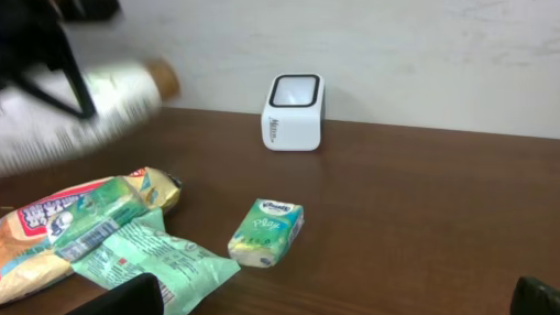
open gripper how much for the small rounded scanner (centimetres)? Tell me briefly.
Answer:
It's about 9.2 centimeters across.
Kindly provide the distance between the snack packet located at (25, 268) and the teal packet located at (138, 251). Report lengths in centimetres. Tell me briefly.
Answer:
~9.9 centimeters
